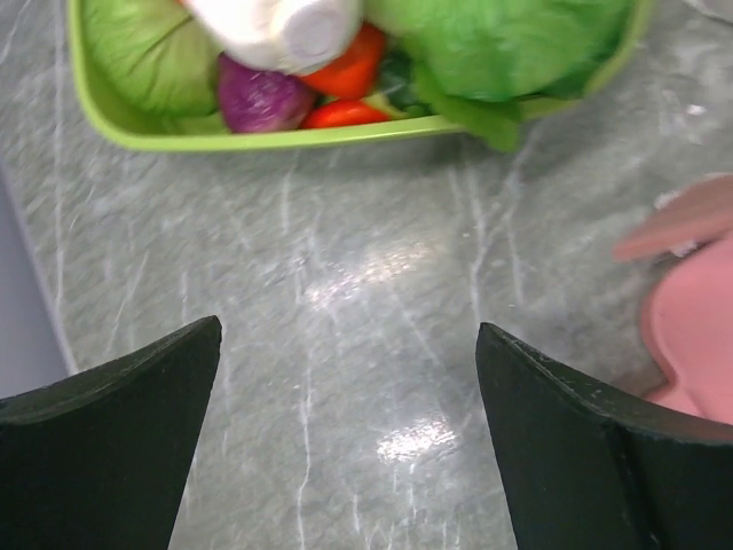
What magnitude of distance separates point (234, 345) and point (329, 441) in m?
0.105

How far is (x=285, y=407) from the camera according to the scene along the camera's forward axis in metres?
0.344

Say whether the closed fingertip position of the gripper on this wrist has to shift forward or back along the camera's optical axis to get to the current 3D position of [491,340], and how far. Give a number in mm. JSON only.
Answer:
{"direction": "back", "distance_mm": 21}

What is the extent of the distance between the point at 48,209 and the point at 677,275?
1.651ft

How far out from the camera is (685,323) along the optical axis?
0.283 meters

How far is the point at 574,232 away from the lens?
0.987ft

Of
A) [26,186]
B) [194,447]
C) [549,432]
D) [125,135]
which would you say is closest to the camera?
[549,432]

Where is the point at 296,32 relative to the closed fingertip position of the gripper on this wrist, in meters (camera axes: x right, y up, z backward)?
(-0.021, 0.113, -0.023)

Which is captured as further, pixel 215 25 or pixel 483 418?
pixel 483 418

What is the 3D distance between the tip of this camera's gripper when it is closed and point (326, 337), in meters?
0.192

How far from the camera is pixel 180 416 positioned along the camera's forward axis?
4.66 inches

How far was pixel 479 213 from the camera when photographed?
315 mm

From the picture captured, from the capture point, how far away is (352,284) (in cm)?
33.4

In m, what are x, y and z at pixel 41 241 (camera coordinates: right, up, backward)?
(-0.292, 0.033, -0.400)

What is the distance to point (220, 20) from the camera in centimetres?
17.1

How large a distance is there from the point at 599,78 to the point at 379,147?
15.3 centimetres

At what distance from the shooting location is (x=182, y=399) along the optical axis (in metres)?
0.120

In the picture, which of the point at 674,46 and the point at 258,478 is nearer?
the point at 674,46

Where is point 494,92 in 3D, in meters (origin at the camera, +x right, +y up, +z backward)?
(0.056, 0.080, -0.193)

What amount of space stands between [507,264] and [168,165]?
283 mm

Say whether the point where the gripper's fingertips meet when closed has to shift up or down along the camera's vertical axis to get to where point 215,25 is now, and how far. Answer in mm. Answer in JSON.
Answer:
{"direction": "up", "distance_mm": 116}

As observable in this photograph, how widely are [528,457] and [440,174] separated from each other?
0.823 feet

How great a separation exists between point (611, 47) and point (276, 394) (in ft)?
0.982

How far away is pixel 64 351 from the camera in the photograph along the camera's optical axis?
39.5 centimetres

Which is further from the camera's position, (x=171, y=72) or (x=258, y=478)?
(x=258, y=478)

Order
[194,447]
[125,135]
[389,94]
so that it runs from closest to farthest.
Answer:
[194,447] → [389,94] → [125,135]

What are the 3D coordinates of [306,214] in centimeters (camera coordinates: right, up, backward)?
(-4.5, 4.8, -34.4)
